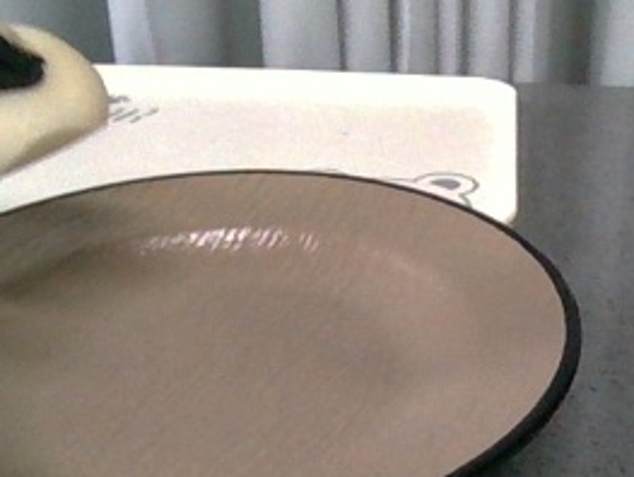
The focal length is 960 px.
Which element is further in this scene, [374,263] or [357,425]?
[374,263]

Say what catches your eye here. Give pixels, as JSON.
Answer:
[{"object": "tray", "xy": [302, 109]}]

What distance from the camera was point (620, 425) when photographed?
12.15 inches

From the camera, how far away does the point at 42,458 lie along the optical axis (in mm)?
283

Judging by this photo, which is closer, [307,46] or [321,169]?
[321,169]

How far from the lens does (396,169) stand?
0.542m

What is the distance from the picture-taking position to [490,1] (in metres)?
0.697

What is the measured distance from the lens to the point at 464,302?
31.2 cm

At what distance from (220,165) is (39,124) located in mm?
247

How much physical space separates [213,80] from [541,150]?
9.63 inches

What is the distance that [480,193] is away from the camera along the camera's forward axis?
50.5 centimetres

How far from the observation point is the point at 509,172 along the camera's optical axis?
507 millimetres

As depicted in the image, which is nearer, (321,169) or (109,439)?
(109,439)

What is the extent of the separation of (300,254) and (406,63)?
388mm

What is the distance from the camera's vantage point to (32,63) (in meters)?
0.316

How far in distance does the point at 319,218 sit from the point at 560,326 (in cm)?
12.6

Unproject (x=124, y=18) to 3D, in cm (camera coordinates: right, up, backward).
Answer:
(-13.7, 15.8, -74.8)

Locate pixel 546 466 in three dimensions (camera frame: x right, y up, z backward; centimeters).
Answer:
(7.2, -7.1, -28.9)
